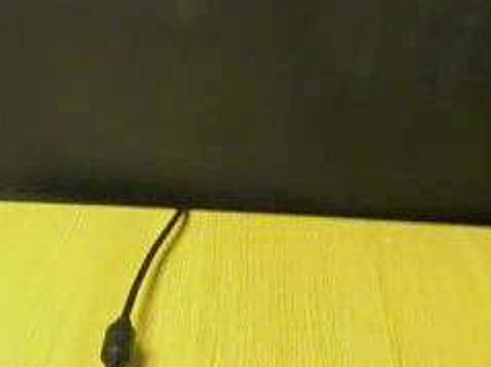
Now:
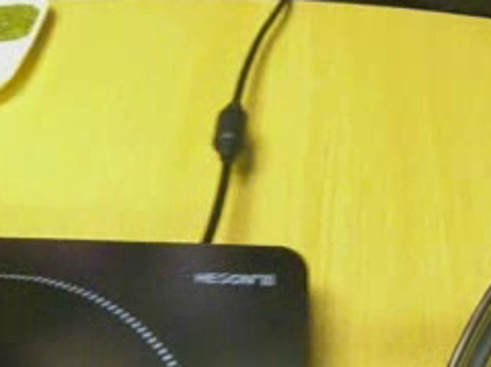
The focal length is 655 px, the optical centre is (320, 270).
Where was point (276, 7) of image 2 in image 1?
[172, 218]
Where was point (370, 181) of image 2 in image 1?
out of view
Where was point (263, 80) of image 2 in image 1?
[155, 295]
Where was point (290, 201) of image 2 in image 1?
out of view
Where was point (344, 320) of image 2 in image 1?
out of view
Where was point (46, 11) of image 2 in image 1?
out of view
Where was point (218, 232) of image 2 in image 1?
out of view
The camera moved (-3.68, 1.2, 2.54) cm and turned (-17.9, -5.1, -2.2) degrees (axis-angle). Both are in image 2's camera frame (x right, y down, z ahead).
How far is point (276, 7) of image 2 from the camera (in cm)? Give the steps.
Same point in image 1: (172, 218)
Lens distortion: too large to triangulate
Estimated depth ≈ 47.5 cm
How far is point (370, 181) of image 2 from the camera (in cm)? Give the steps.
Same point in image 1: out of view, so can't triangulate
Estimated depth ≈ 37.5 cm
